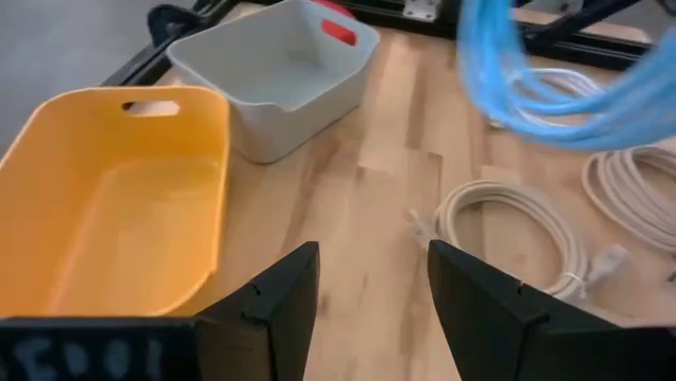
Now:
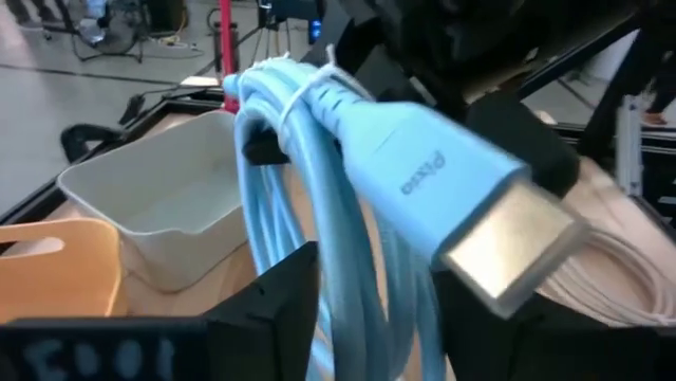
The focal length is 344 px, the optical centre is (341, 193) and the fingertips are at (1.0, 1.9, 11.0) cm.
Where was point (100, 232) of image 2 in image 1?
[210, 99]
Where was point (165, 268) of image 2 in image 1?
[261, 139]
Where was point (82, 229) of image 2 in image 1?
[195, 95]
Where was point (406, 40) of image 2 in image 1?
out of view
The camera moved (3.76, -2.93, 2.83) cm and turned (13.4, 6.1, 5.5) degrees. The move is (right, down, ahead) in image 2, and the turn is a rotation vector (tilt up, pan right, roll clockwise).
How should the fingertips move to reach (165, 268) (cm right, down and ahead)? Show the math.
In image 1: (261, 139)
Lens distortion: small
Corrected for the turn = (261, 139) rotated by (-13.4, -6.1, -5.5) degrees = (221, 229)
Shift in x = 221 - 165 = 56 px
Pixels from centre = 221 - 341 = -120 px
Depth = (focal length × move right - pixels from centre × move ahead) / shift = (344 × 3.76 - (-120) × 2.83) / 56 = (1293.44 - (-339.6)) / 56 = 1633.04 / 56 = 29.2 cm
Right of the camera = (x - centre x) × depth / focal length = (165 - 341) × 29.2 / 344 = -14.9 cm
Down from the camera = (y - centre y) × depth / focal length = (268 - 193) × 29.2 / 344 = 6.4 cm
Offset = (right, down, depth) - fingertips = (-14.9, 6.4, 29.2) - (1.0, 1.9, 11.0) = (-15.9, 4.5, 18.2) cm
Between the fingers? no
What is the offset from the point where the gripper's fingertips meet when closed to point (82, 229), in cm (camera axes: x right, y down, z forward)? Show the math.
In image 1: (195, 95)
Lens distortion: small
Corrected for the turn = (195, 95) rotated by (-13.4, -6.1, -5.5) degrees = (150, 191)
Shift in x = 150 - 82 = 68 px
Pixels from centre = 150 - 341 = -191 px
Depth = (focal length × move right - pixels from centre × move ahead) / shift = (344 × 3.76 - (-191) × 2.83) / 68 = (1293.44 - (-540.53)) / 68 = 1833.97 / 68 = 27.0 cm
Right of the camera ≈ -20.6 cm
Down from the camera ≈ 2.8 cm
Offset = (right, down, depth) - fingertips = (-20.6, 2.8, 27.0) - (1.0, 1.9, 11.0) = (-21.6, 0.9, 16.0) cm
Between the fingers? no
